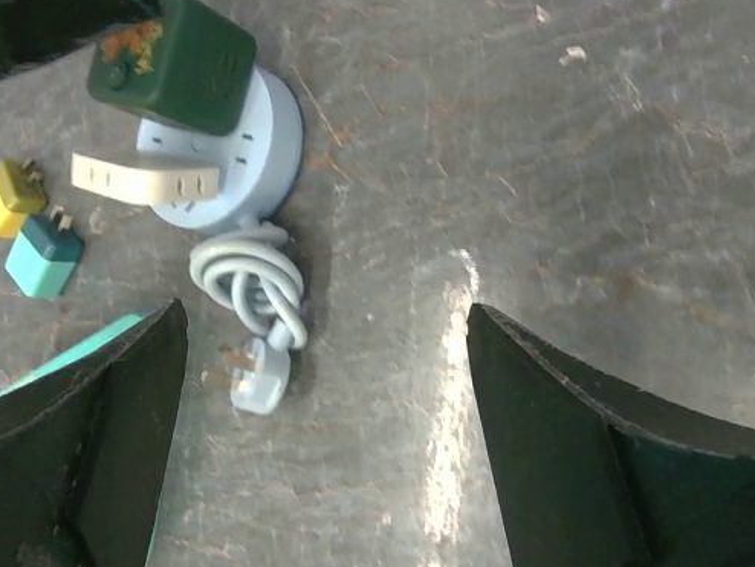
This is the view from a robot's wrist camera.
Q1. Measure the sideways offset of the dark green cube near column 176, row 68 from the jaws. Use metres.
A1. 0.069 metres left

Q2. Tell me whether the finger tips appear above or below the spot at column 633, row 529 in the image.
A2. above

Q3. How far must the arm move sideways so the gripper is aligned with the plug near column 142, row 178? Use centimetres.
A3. 8.4 centimetres left

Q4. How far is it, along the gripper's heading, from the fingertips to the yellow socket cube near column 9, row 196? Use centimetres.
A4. 21.4 centimetres

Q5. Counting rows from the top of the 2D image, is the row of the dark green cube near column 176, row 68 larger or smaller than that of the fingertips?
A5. smaller

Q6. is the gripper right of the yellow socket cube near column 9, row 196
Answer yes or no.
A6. yes

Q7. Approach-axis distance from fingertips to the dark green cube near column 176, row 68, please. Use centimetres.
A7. 15.4 centimetres

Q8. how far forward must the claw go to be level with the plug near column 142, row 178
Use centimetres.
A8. 11.6 centimetres

